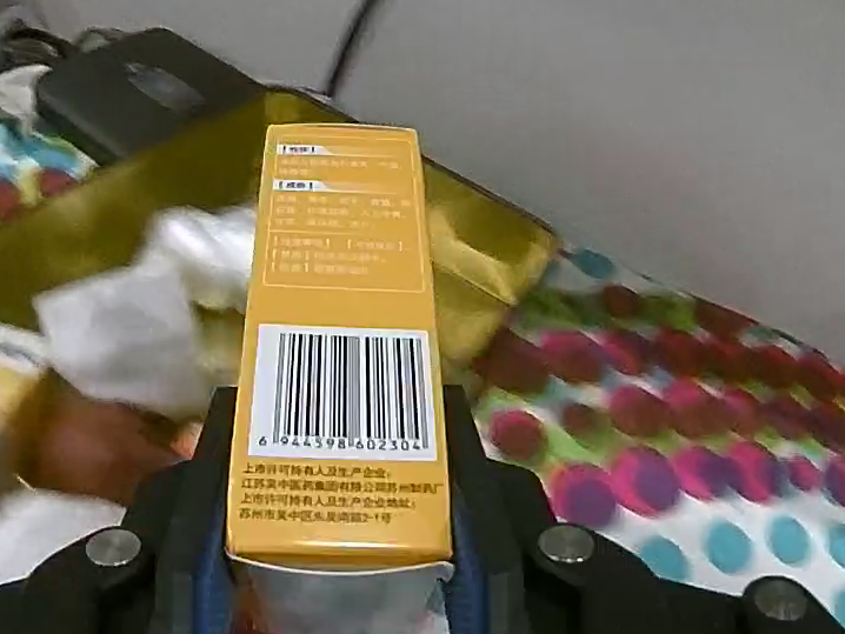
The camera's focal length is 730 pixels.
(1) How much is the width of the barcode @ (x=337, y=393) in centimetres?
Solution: 2.5
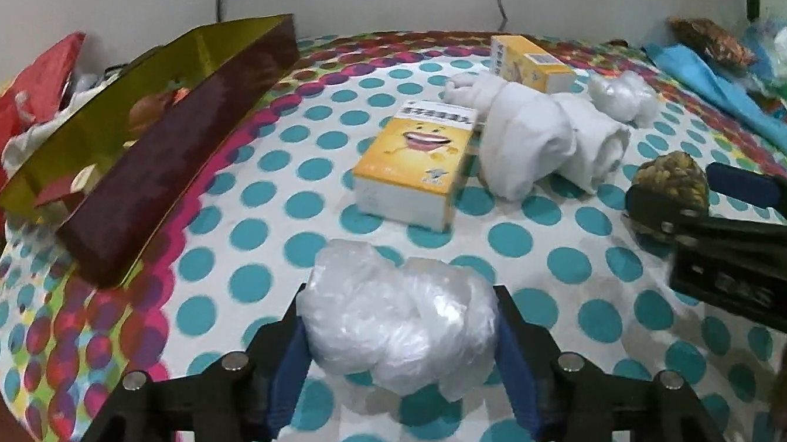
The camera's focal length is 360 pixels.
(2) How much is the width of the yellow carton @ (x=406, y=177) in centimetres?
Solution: 5.2
